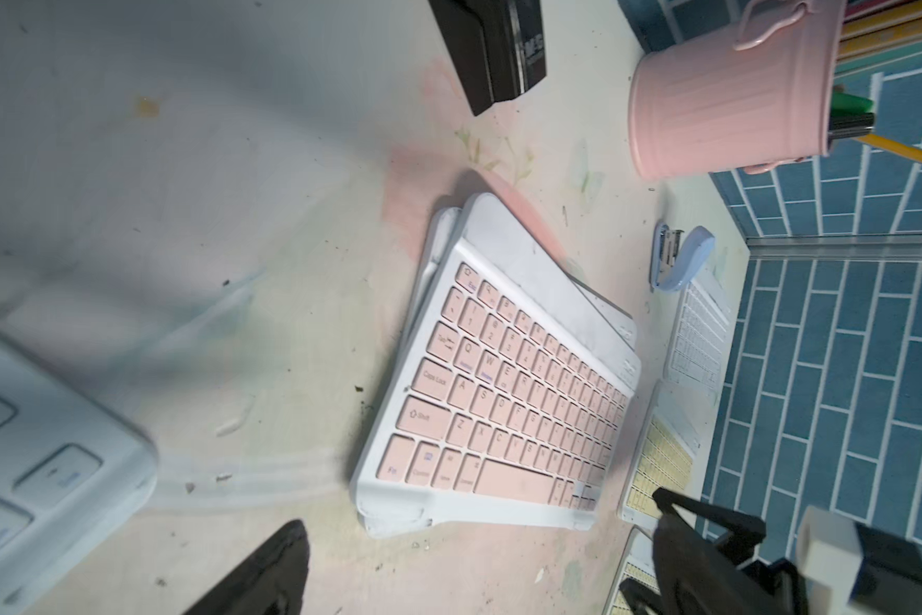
* **alignment offset from the tool axis to the black stapler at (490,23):** Right 0.1 inches and up 4.9 inches.
* **the black stapler forward separation from the gripper tips along the tool axis:** 4.5 inches.
